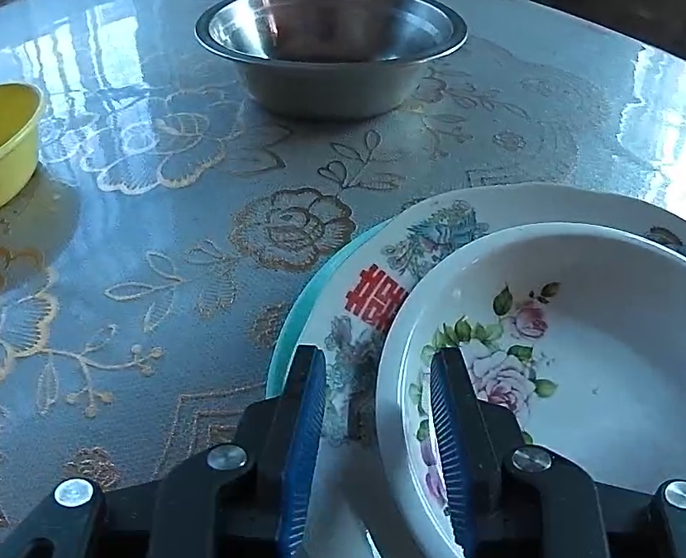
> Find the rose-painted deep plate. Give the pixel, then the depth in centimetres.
x=611, y=378, 15.9 cm
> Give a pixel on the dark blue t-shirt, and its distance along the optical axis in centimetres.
No dark blue t-shirt in view, so I can't say.
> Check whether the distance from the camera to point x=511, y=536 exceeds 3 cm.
Yes.
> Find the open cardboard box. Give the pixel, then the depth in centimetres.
The camera can't see the open cardboard box from here.
